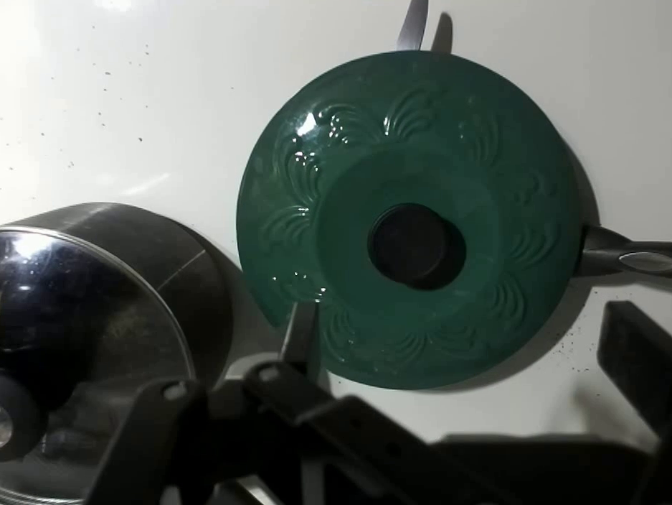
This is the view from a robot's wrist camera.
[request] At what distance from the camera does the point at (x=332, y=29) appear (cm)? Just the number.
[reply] 37.5
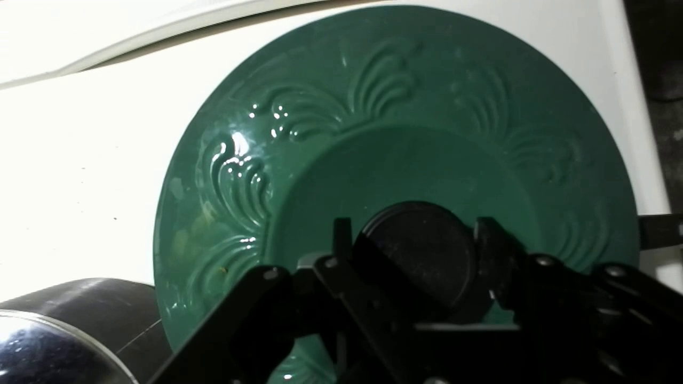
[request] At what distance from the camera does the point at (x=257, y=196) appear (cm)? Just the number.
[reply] 17.7
